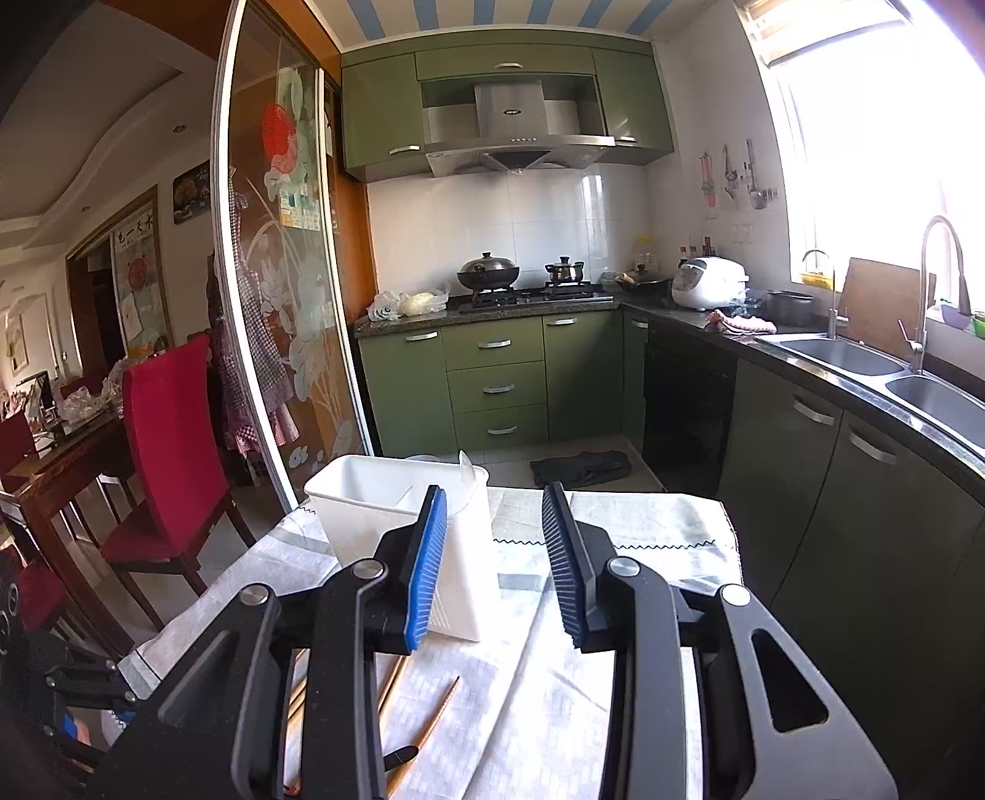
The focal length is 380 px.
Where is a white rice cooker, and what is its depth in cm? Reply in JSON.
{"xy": [708, 282], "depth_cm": 122.7}
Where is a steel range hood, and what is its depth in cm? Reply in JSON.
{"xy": [515, 136], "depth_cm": 147.1}
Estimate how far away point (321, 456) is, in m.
1.262
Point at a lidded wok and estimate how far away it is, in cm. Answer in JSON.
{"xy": [488, 272], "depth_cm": 176.3}
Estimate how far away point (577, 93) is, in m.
1.620
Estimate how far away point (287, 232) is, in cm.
107.4
